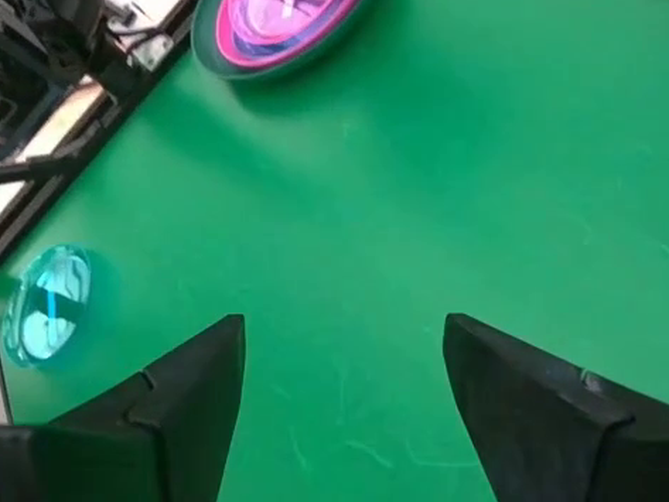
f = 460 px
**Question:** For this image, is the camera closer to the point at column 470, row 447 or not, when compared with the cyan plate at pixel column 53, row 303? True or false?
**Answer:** true

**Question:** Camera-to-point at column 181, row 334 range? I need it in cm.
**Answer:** From where the picture was taken, the point at column 181, row 334 is about 43.4 centimeters away.

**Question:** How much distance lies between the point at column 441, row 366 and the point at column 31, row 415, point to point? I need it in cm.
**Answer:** The estimated distance from the point at column 31, row 415 to the point at column 441, row 366 is 45.4 centimeters.

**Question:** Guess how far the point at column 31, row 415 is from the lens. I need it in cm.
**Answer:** From the viewpoint of this photo, the point at column 31, row 415 is 48.1 centimeters away.

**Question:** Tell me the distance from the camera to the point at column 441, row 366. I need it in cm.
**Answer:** The point at column 441, row 366 is at a depth of 32.3 centimeters.

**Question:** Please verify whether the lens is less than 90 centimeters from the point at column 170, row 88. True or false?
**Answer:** true

